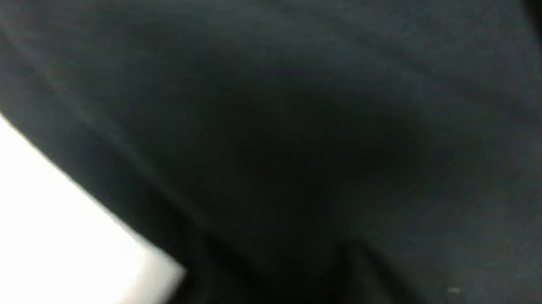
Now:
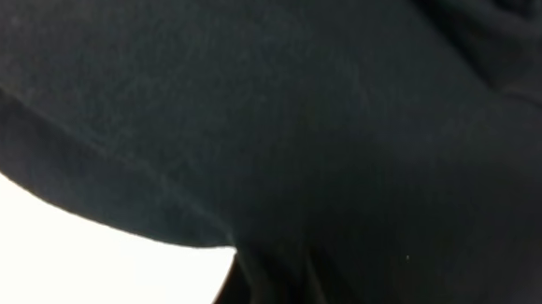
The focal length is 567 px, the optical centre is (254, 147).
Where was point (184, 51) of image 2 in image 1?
out of view
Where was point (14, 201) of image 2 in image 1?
out of view
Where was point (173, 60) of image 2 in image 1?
out of view
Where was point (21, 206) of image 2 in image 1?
out of view
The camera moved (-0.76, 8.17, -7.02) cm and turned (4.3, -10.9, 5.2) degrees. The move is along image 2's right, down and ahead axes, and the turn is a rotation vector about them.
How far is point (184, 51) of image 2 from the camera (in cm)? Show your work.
In image 1: out of view, so can't triangulate
Depth by eye ≈ 13.7 cm
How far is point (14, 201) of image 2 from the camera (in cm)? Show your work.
In image 1: out of view, so can't triangulate
Depth by eye ≈ 14.7 cm
